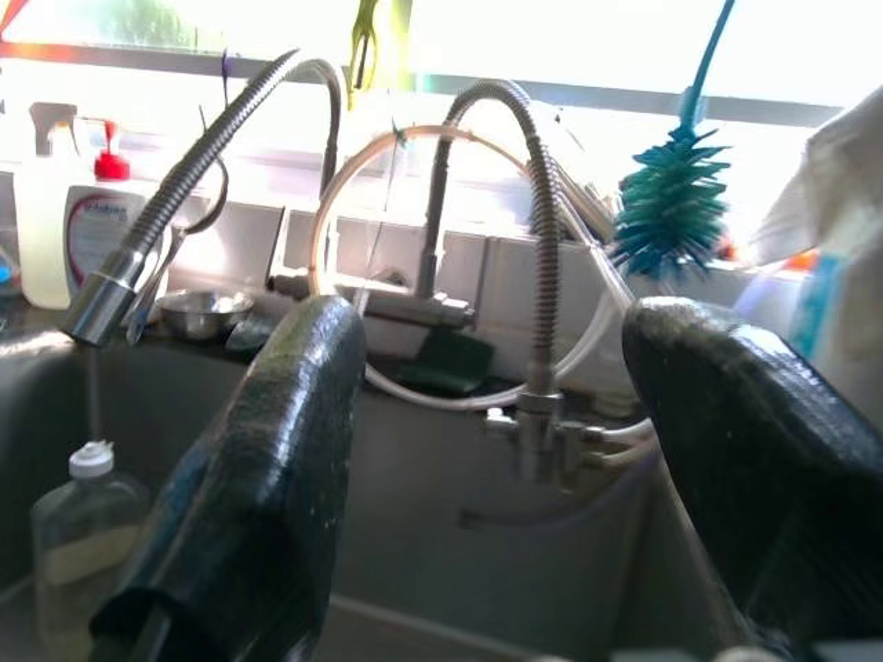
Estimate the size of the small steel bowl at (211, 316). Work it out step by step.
Real size ~ 8.2 cm
Edges: (160, 314), (244, 318)
Size in the image = sqrt((244 - 160)**2 + (318 - 314)**2) = 84 px
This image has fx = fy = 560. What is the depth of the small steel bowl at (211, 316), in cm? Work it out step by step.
Distance from the camera = focal length * real size / size in the image = 560 * 8.2 / 84 = 54.7 cm
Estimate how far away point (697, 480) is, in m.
0.074
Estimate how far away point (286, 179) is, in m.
0.567
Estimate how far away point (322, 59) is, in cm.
38.0
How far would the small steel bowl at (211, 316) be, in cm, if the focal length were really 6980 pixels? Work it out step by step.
Distance from the camera = focal length * real size / size in the image = 6980 * 8.2 / 84 = 681.4 cm
